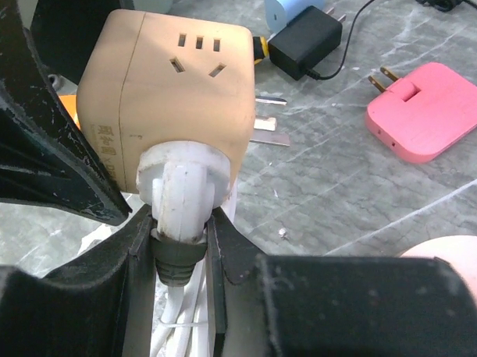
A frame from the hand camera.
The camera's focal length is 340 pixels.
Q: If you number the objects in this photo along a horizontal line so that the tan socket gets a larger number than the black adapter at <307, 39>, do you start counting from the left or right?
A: Right.
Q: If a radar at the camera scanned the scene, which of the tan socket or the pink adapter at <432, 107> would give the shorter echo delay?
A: The tan socket.
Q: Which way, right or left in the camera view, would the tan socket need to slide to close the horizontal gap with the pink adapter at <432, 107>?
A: Right.
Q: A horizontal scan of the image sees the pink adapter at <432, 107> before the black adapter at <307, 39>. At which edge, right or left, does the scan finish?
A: Left.
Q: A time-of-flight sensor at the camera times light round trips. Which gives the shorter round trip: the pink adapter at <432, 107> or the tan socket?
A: The tan socket.
